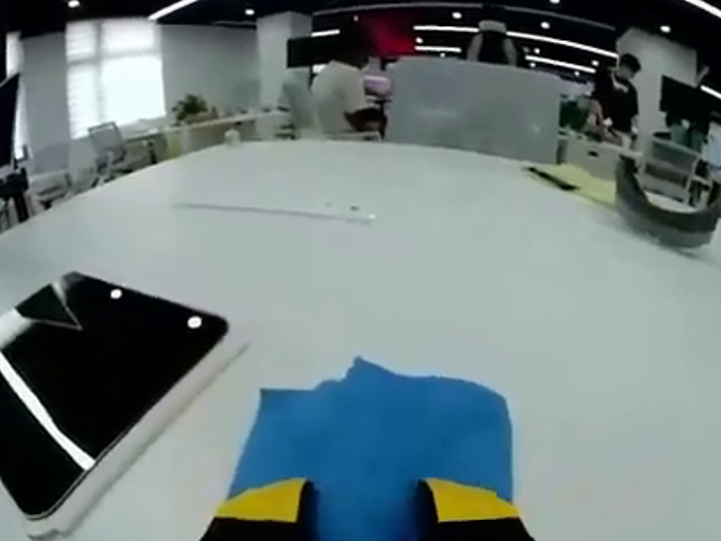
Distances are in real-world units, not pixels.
The segment joining the point at 50,403 and the point at 262,82 has a length of 638.2 cm.
Between the point at 262,82 and the point at 50,403, the lens is nearest to the point at 50,403.
The depth of the point at 69,152 is 327.5 cm.
